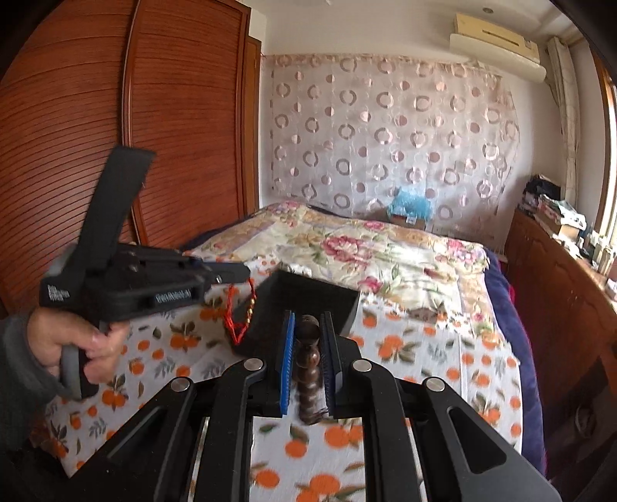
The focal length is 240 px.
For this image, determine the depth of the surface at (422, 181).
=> around 176.4 centimetres
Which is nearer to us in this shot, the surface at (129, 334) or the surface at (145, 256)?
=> the surface at (145, 256)
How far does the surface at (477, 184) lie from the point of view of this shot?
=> around 150.7 centimetres
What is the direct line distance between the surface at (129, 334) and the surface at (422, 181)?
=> around 209.4 centimetres
